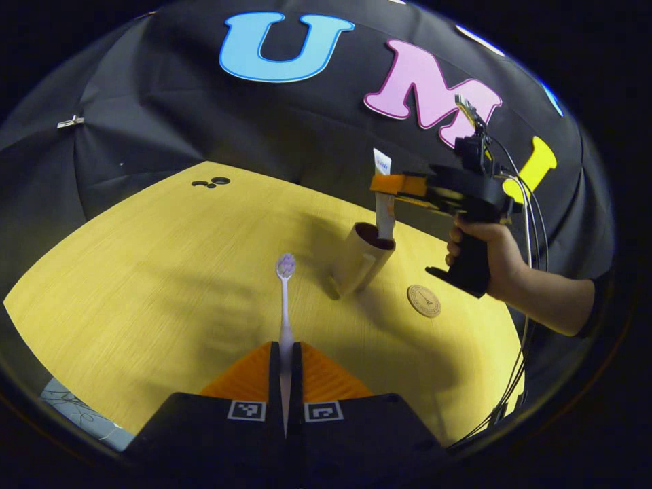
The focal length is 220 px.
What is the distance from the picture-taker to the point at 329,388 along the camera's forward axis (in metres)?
0.082

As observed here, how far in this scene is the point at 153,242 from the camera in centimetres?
26.8

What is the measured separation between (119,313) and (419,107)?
72.8 cm

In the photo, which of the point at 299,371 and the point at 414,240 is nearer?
the point at 299,371

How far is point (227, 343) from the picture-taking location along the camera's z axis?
20.3 cm

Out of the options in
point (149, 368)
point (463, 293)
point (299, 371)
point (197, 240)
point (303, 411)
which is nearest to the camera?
point (303, 411)

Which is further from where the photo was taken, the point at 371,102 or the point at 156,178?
the point at 156,178

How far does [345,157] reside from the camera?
1.797 ft

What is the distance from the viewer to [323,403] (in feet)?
0.215

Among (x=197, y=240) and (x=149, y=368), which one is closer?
(x=149, y=368)

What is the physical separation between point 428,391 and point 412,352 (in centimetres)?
8.3

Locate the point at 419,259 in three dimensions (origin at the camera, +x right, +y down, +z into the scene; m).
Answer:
(0.249, 0.041, 0.538)

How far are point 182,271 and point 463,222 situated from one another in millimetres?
364

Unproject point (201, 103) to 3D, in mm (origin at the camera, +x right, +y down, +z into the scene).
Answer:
(-311, -445, 398)

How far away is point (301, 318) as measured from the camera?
27.3cm

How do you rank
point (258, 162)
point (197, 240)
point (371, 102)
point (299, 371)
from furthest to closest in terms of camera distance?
point (258, 162) → point (371, 102) → point (197, 240) → point (299, 371)

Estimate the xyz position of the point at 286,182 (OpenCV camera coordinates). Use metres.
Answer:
(-0.117, -0.219, 0.638)

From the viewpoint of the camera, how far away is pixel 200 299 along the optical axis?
0.232m

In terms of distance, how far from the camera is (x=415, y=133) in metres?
0.463

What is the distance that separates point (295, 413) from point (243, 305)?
21.5cm

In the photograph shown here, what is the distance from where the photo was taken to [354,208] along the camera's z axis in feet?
2.141

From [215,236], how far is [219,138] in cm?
39.5

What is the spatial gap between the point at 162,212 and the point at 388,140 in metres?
0.561
